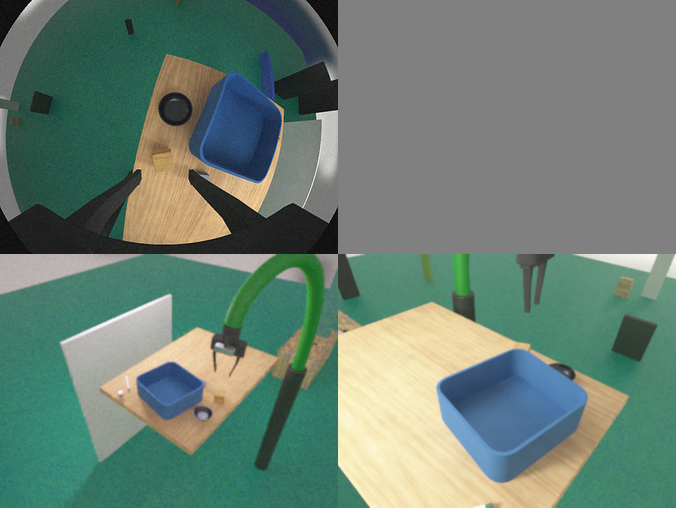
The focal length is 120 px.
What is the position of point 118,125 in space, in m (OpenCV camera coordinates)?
(-0.507, -0.008, 1.079)

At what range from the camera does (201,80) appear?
29.9 centimetres

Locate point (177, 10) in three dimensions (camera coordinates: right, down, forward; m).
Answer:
(0.131, -1.849, 1.189)

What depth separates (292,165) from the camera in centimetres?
34.4

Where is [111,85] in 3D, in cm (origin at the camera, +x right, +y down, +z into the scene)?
(-61.3, -44.4, 108.5)

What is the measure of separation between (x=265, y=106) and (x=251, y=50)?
1.872 meters

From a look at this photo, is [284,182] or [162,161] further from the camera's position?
[284,182]

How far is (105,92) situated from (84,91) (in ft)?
1.038

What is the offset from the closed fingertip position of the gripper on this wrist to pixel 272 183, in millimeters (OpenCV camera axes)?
(629, 286, 311)

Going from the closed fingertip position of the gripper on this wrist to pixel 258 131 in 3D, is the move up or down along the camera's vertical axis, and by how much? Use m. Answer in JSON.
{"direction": "up", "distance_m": 0.041}

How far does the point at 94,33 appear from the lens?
3.532 feet

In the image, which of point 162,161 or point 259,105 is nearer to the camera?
point 162,161

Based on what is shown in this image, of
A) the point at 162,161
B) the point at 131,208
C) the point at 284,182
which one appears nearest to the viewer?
the point at 162,161

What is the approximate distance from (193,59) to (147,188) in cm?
133.9

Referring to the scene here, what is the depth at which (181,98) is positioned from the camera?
28.0cm

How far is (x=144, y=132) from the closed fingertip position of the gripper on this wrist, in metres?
0.171

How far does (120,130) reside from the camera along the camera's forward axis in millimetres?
1080

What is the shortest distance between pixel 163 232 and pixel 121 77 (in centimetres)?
130.2

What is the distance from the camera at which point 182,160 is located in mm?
288

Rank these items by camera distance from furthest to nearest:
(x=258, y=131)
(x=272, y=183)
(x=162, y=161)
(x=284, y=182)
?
1. (x=272, y=183)
2. (x=284, y=182)
3. (x=258, y=131)
4. (x=162, y=161)

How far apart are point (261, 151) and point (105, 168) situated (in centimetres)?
128.5

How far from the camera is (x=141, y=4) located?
1.149 meters

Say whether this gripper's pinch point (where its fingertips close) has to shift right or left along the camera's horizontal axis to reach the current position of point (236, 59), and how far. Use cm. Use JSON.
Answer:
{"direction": "right", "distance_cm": 93.2}

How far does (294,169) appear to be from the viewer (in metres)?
0.326

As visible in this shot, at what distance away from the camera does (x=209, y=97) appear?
0.282 meters

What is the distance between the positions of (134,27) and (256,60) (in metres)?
1.880
